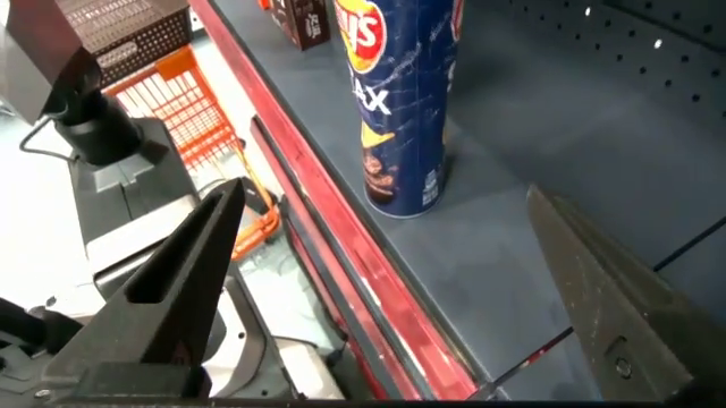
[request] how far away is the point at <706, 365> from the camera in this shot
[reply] Approx. 2.5 inches
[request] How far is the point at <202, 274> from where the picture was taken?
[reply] Approx. 3.6 inches
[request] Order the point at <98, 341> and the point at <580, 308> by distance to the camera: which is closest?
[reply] The point at <98, 341>
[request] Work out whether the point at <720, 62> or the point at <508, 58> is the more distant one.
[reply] The point at <508, 58>
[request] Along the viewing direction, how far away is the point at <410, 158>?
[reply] Approx. 9.6 inches
